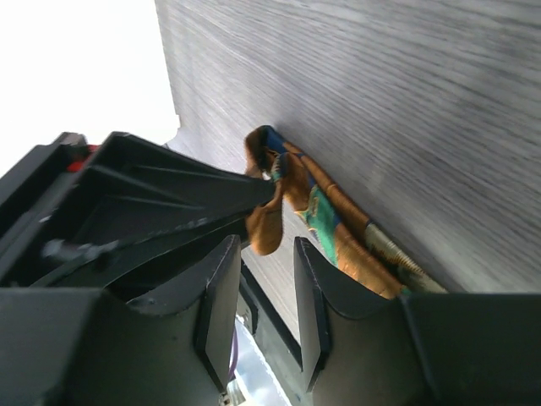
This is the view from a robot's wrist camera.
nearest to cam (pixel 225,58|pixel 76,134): Pixel 76,134.
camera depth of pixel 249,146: 0.19 metres.
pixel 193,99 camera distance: 0.32 metres.
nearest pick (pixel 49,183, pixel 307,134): Pixel 49,183.
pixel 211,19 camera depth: 0.22 metres.
